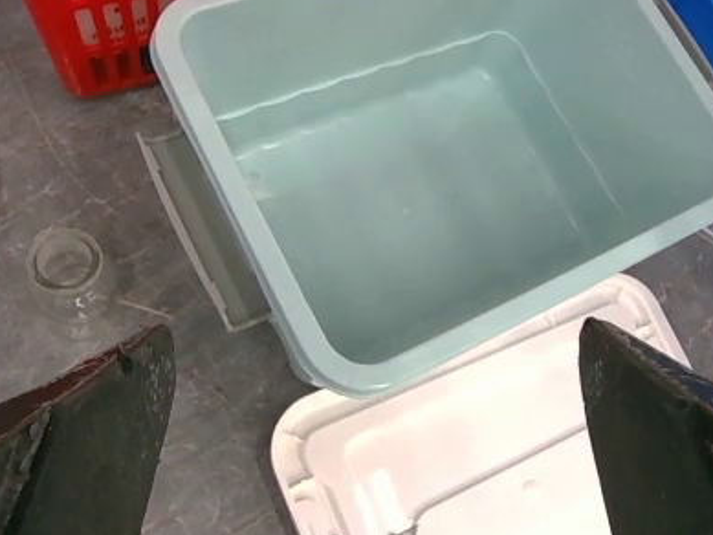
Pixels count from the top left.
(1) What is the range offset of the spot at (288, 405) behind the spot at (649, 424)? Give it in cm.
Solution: approximately 33 centimeters
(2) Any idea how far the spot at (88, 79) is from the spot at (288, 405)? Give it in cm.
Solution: approximately 23 centimeters
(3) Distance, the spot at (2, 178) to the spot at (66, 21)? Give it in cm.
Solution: approximately 12 centimeters
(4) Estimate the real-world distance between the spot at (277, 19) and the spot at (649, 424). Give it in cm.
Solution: approximately 33 centimeters
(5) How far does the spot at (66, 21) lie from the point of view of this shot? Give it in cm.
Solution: approximately 38 centimeters
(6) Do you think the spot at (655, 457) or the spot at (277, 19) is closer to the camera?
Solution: the spot at (655, 457)
